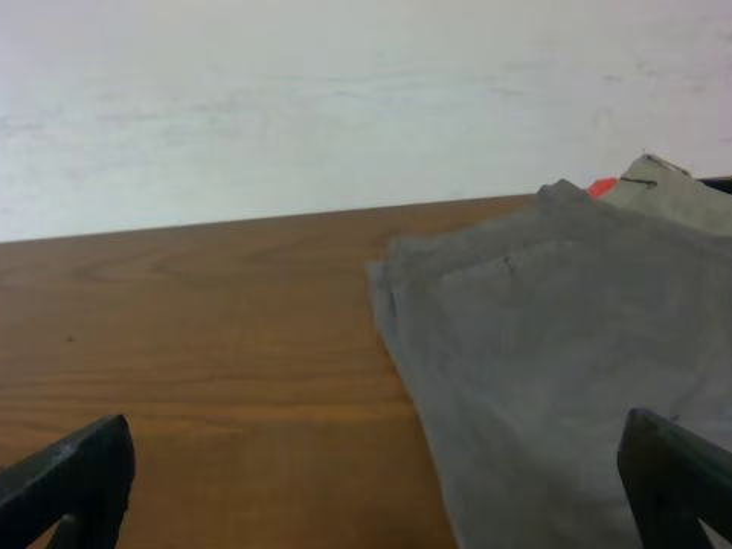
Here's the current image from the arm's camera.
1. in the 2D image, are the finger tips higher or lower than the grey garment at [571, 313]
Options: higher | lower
lower
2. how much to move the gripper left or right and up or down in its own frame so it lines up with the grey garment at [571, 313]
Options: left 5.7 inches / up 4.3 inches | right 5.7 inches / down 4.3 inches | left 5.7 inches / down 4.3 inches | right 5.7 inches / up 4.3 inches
right 5.7 inches / down 4.3 inches
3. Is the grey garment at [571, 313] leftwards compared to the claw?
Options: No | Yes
No
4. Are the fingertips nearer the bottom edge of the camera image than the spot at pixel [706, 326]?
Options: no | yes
yes
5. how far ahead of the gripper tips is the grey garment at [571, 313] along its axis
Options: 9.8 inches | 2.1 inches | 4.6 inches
9.8 inches
